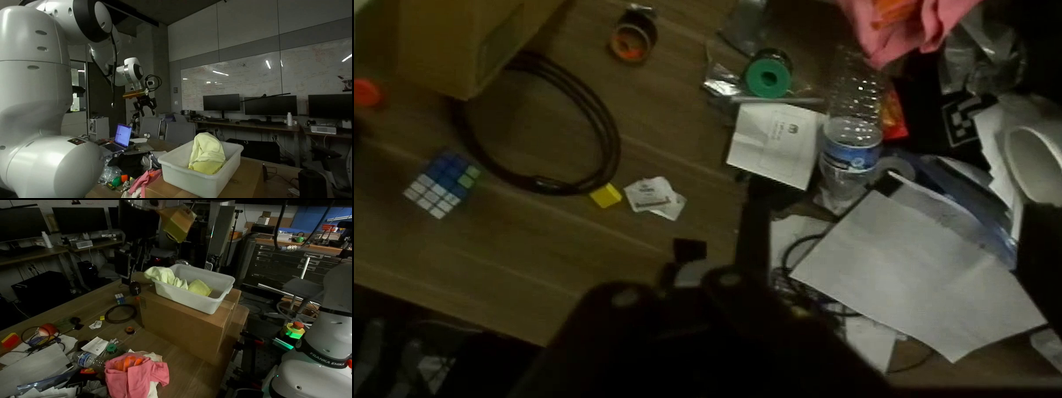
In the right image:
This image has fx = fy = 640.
The puzzle cube at 441,185 is roughly 8 centimeters across.
Between the plastic bottle at 853,150 and the puzzle cube at 441,185, the distance is 52 centimeters.
Along the camera's viewing axis, the white cup at 1039,168 is 65 centimeters out.
